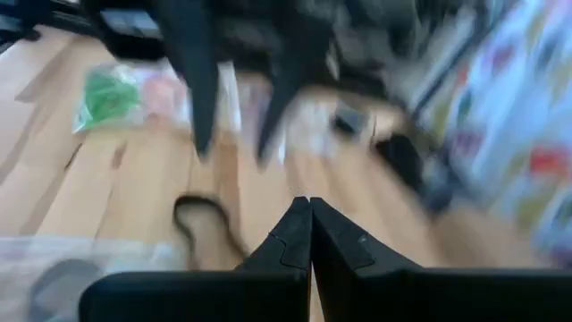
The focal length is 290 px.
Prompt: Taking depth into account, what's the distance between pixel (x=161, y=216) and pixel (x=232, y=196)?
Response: It's about 8.0 centimetres.

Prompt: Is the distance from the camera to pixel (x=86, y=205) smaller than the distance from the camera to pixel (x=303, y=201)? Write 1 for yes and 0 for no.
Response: 0

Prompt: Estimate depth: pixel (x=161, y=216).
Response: 29.2 centimetres from the camera.

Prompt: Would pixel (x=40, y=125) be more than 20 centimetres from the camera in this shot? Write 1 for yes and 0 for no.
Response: 1

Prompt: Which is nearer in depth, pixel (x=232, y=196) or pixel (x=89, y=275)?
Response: Pretty sure it's pixel (x=89, y=275).

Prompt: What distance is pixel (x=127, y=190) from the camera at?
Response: About 30.2 centimetres from the camera.

